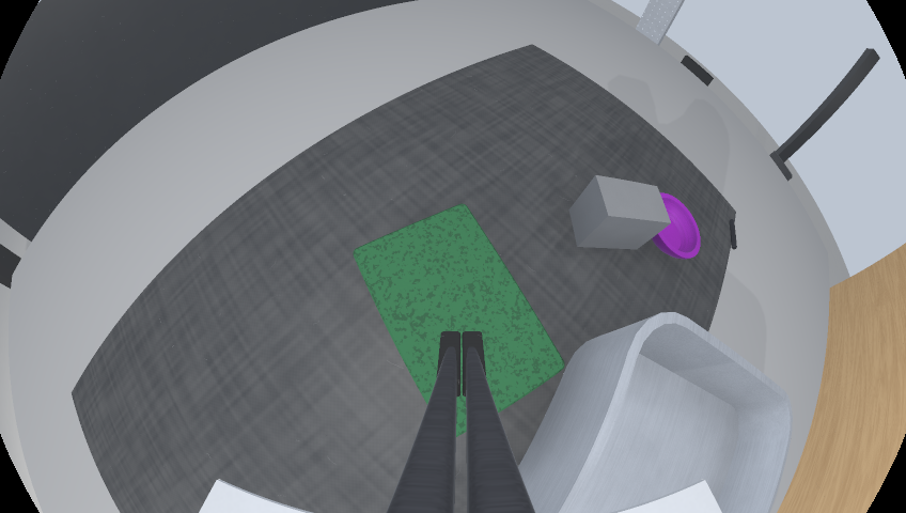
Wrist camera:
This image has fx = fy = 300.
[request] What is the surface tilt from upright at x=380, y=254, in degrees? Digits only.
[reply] 90
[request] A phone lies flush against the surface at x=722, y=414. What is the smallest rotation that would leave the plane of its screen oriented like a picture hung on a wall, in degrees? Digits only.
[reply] 90
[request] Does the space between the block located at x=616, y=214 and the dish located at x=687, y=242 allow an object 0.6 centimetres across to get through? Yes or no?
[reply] yes
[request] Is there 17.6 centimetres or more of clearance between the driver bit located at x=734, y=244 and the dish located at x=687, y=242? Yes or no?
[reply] no
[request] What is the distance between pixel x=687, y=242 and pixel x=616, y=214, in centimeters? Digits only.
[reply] 10.7
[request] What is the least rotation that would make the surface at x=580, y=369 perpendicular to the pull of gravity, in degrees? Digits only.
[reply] 90
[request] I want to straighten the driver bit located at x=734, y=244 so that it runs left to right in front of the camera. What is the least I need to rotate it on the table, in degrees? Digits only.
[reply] 63
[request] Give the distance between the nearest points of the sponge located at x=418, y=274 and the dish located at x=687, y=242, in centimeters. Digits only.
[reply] 12.3
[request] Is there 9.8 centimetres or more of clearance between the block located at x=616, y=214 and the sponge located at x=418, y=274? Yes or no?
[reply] no
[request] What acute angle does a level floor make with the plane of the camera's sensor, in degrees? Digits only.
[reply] 25
